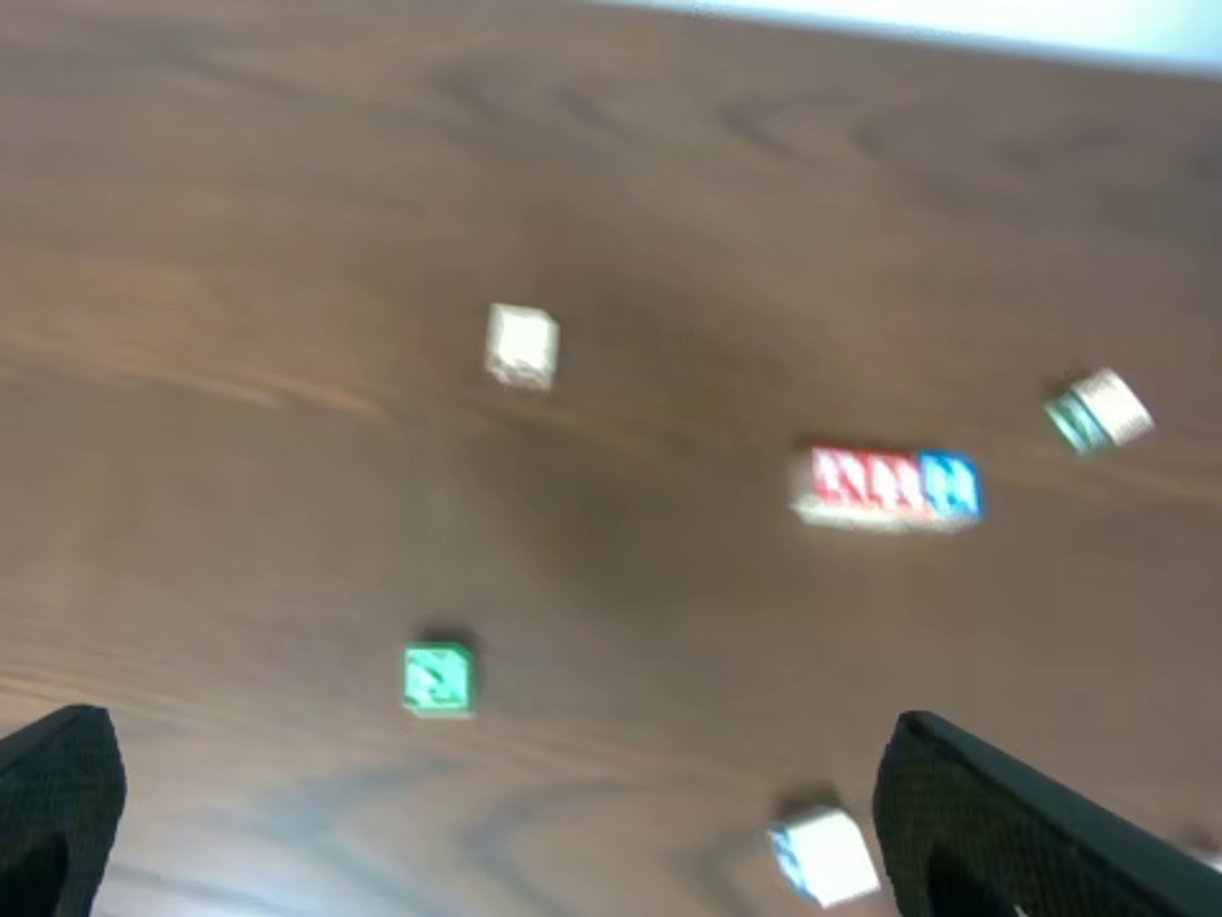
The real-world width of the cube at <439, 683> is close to 0.03 m.
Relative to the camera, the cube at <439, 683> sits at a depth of 0.40 m.
